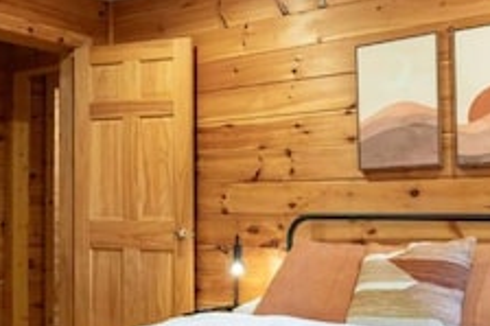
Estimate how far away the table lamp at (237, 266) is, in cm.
356.8
